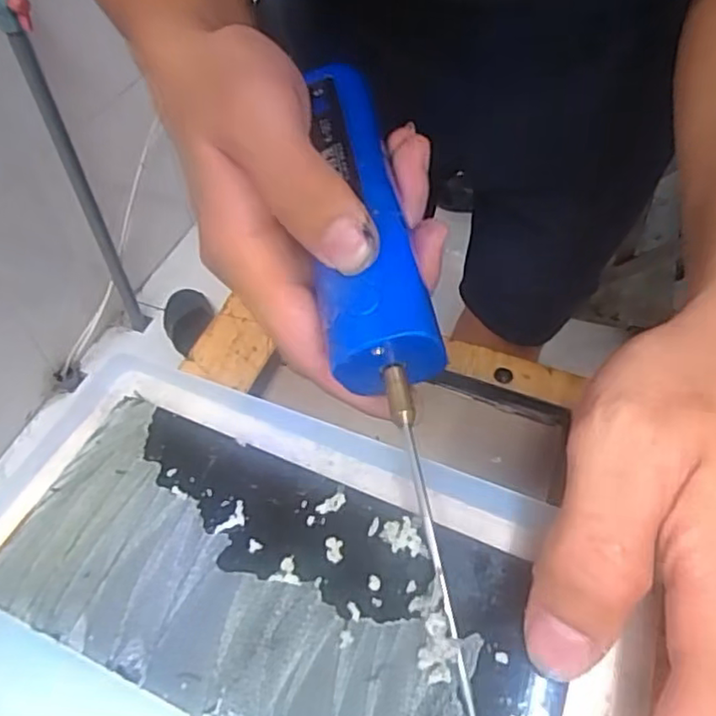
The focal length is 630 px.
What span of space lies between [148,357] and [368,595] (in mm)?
1153

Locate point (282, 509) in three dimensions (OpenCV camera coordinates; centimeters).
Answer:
(-2.3, 4.4, 18.8)

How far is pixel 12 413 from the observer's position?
110.8cm

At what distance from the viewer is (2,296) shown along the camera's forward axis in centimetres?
100.3

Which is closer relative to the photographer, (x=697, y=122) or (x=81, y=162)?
(x=697, y=122)

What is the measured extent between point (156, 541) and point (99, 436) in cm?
4.1

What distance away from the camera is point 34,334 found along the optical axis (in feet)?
3.576

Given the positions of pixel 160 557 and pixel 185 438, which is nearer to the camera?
pixel 160 557

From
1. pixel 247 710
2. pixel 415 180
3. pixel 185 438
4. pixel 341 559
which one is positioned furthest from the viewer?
pixel 415 180

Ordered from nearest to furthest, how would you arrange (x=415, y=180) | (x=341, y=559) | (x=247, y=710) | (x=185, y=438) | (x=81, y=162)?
(x=247, y=710) < (x=341, y=559) < (x=185, y=438) < (x=415, y=180) < (x=81, y=162)

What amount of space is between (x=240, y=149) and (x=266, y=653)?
0.144 m

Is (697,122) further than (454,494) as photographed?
Yes

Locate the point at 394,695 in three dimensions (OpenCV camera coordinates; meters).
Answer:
(0.009, 0.082, 0.160)

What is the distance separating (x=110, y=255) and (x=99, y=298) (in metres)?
0.087

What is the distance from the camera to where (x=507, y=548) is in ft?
0.606

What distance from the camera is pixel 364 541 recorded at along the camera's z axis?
0.182 metres

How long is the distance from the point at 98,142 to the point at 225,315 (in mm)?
760

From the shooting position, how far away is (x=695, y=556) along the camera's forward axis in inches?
5.76

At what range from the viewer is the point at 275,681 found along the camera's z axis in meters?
0.162

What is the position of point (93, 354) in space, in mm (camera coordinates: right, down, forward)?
(-514, -10, 1224)

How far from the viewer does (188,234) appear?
1.427 meters

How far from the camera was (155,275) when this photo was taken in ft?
4.336

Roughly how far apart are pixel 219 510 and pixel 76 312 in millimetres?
1086
